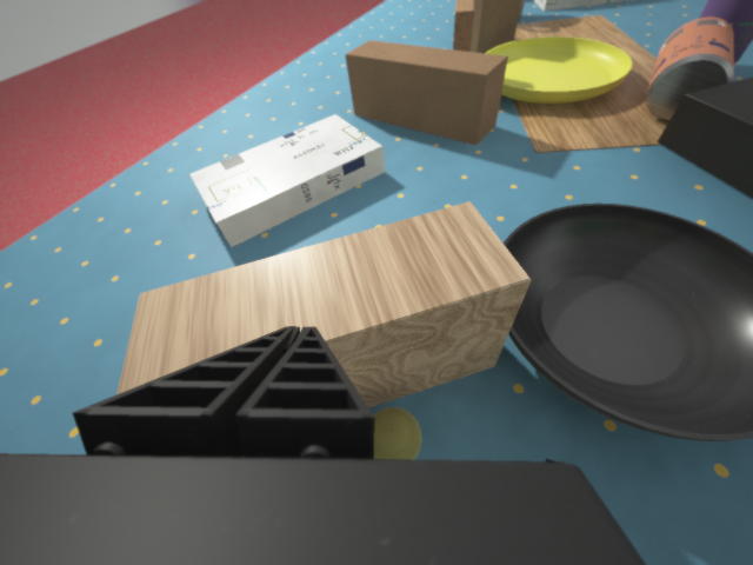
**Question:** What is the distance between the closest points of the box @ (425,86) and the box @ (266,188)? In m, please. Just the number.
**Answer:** 0.06

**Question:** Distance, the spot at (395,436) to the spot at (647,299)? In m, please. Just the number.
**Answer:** 0.20

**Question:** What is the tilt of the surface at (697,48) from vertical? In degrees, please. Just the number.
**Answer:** 75

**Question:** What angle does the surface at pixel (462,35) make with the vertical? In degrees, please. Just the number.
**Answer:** 0

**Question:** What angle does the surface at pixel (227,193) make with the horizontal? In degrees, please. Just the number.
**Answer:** 0

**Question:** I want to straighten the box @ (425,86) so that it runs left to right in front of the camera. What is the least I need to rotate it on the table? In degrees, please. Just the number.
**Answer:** 37

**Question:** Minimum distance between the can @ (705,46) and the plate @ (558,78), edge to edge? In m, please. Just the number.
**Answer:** 0.02

